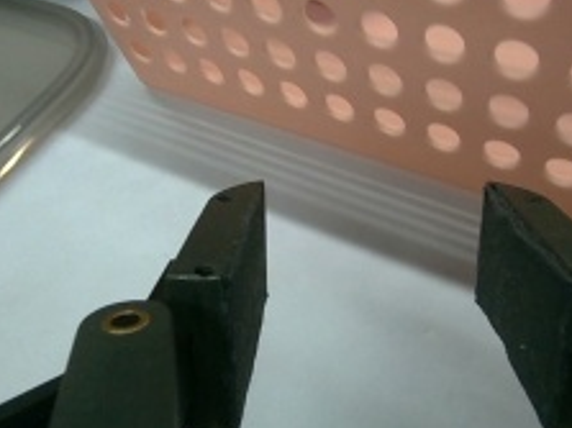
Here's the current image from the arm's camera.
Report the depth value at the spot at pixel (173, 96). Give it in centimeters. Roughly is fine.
20 centimeters

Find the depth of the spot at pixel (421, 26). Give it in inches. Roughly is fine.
4 inches

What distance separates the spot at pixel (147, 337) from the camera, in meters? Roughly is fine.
0.07 meters

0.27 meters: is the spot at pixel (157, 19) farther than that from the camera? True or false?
false

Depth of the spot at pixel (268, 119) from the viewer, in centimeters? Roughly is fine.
18 centimeters

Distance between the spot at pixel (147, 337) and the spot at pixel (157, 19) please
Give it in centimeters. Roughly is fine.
13 centimeters

